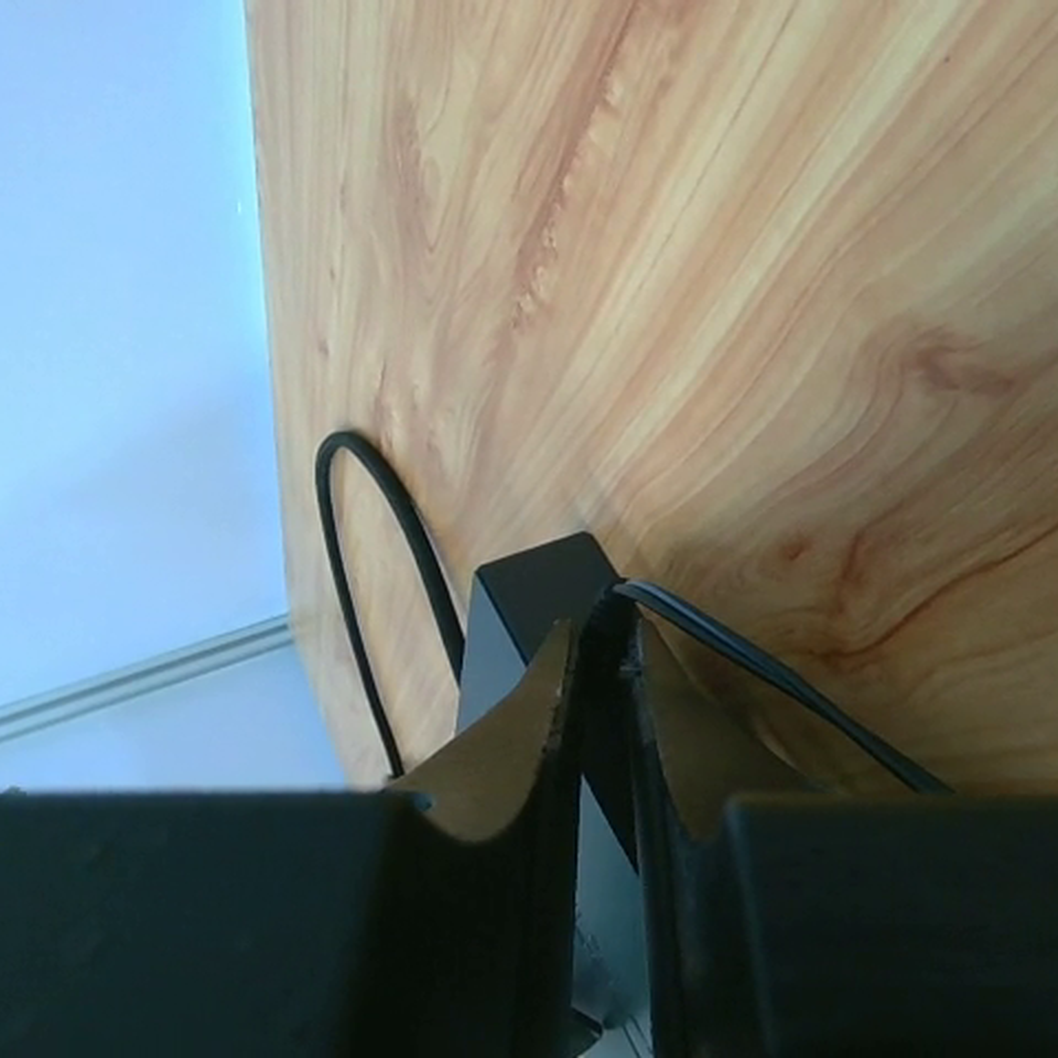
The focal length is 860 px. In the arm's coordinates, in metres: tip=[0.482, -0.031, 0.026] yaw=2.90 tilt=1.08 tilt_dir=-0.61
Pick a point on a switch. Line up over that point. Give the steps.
Switch: at (527, 609)
Spot straight below the gripper: (666, 621)
Gap right in the picture ≈ -0.016 m
Gap up in the picture ≈ -0.001 m
Picture right, in the arm's axes = (cos(yaw), sin(yaw)) = (cos(2.90), sin(2.90)) = (-0.971, 0.239)
Picture up, in the arm's axes = (-sin(yaw), cos(yaw)) = (-0.239, -0.971)
Move = gap right · picture right + gap up · picture up = -0.016 · (-0.971, 0.239) + (-0.001) · (-0.239, -0.971) = (0.016, -0.003) m
New position = tip + move = (0.482, -0.031) + (0.016, -0.003) = (0.498, -0.034) m
Distance to move = √(0.016² + (-0.003)²) = 0.016 m
Lined up before the move (within 0.02 m)? 0.016 < 0.02, so yes
